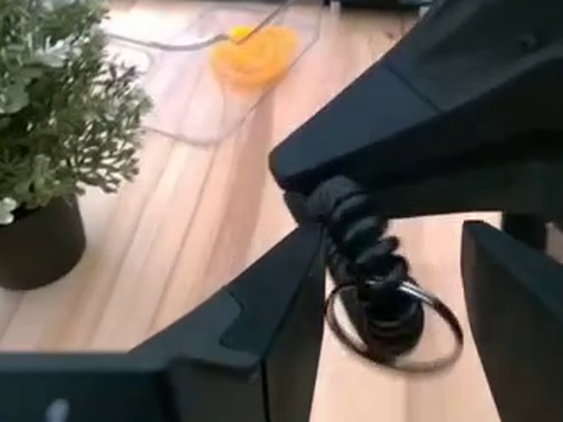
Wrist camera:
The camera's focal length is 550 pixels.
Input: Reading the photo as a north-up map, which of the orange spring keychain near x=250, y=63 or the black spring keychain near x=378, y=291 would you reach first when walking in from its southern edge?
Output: the black spring keychain
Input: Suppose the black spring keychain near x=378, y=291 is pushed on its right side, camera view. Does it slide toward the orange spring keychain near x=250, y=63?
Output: yes
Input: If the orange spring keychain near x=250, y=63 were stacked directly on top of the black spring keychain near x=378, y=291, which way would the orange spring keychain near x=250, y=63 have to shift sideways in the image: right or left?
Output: right
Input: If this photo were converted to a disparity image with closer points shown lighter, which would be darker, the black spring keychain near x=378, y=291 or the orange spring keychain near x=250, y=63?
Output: the orange spring keychain
